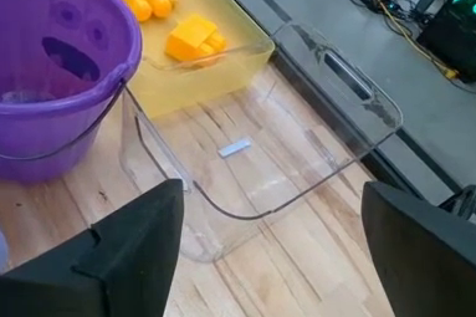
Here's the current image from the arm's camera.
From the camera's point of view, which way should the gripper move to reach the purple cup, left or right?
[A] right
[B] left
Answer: B
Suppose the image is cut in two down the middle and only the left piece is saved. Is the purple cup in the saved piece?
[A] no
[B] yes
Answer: B
